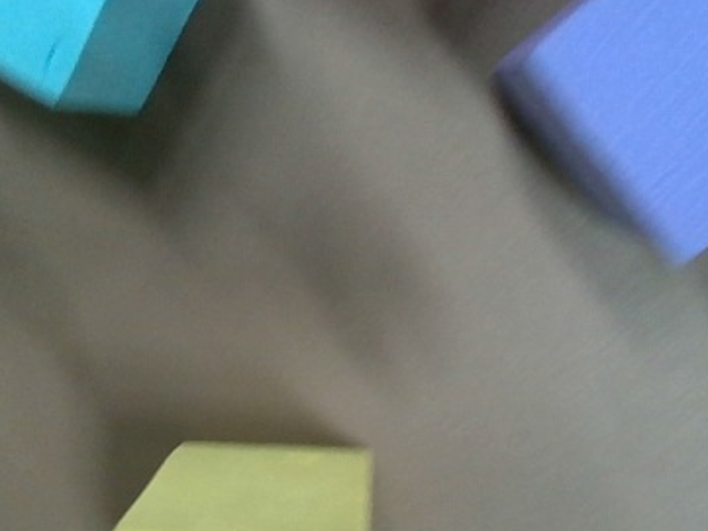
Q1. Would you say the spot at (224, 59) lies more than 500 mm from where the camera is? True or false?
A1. false

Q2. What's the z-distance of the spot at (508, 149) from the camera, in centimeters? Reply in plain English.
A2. The distance from the camera to the spot at (508, 149) is 22.4 cm.

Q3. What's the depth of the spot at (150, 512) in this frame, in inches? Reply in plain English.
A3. The spot at (150, 512) lies at roughly 7.9 in from the camera.

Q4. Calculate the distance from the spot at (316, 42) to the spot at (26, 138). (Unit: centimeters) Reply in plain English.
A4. Measured point to point, the spot at (316, 42) and the spot at (26, 138) are 9.1 cm apart.

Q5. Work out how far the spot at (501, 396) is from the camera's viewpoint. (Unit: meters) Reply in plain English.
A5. Seen from the camera, the spot at (501, 396) lies at a depth of 0.237 m.

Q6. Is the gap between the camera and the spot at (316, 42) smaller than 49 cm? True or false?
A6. true

